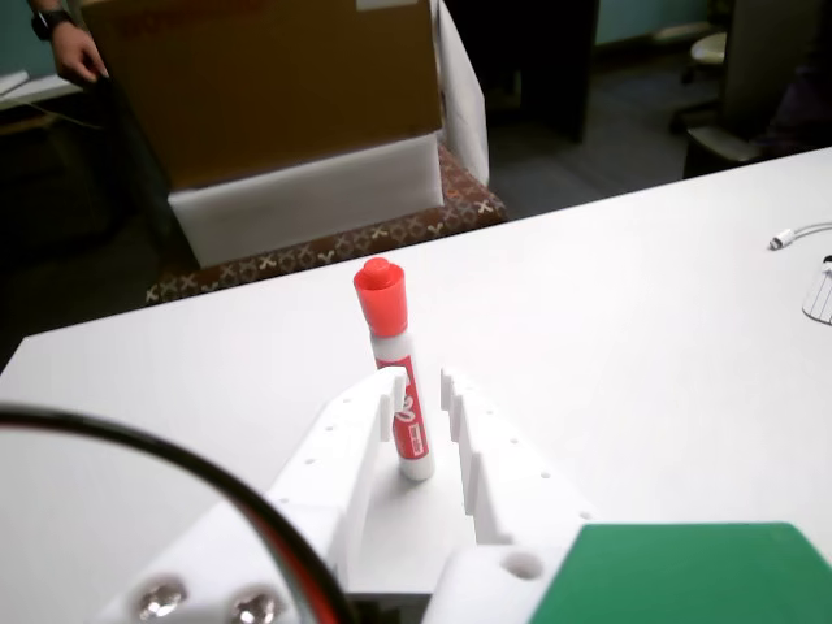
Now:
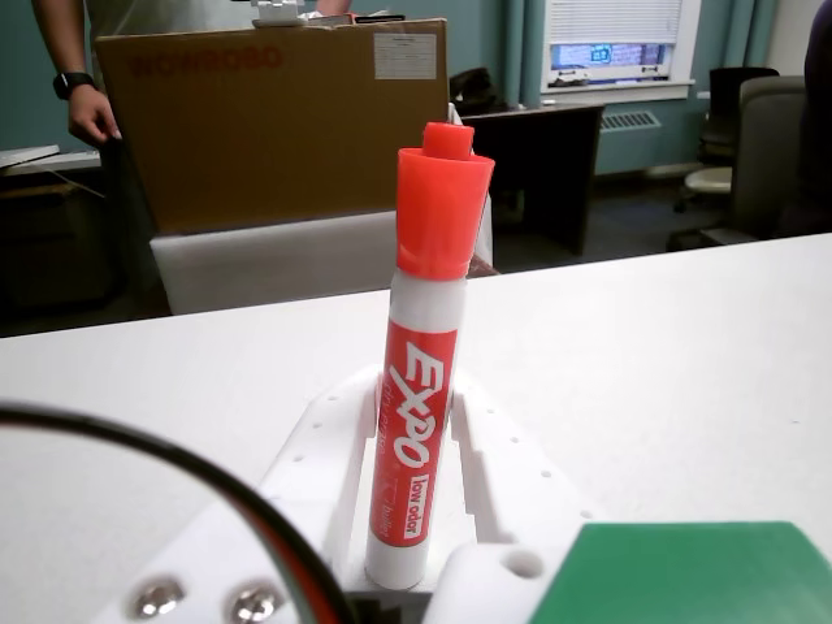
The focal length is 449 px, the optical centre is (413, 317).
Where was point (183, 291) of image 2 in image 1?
[205, 240]
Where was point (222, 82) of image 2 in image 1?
[209, 33]
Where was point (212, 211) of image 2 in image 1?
[218, 162]
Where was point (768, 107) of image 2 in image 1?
out of view
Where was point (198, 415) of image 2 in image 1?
[270, 372]
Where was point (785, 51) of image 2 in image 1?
out of view
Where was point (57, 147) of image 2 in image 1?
[26, 73]
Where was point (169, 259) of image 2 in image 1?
[186, 213]
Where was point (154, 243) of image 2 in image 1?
[171, 200]
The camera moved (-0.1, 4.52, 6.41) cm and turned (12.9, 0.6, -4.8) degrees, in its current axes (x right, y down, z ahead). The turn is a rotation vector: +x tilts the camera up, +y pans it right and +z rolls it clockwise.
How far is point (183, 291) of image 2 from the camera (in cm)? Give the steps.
Same point in image 1: (205, 240)
Lens distortion: small
Corrected for the turn = (205, 240) rotated by (-12.9, -0.6, 4.8) degrees = (206, 325)
Parallax in y = 325 - 291 = 34 px
Pixels from centre = 325 - 317 = 8 px
Depth = (focal length · move down - pixels from centre · move ahead) / parallax = (449 · 4.52 - 8 · 6.41) / 34 = (2029.48 - 51.28) / 34 = 1978.2 / 34 = 58.2 cm
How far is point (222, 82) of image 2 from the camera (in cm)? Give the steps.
Same point in image 1: (209, 33)
Lens distortion: small
Corrected for the turn = (209, 33) rotated by (-12.9, -0.6, 4.8) degrees = (244, 144)
Parallax in y = 144 - 82 = 62 px
Pixels from centre = 144 - 317 = -173 px
Depth = (focal length · move down - pixels from centre · move ahead) / parallax = (449 · 4.52 - (-173) · 6.41) / 62 = (2029.48 - (-1108.93)) / 62 = 3138.41 / 62 = 50.6 cm
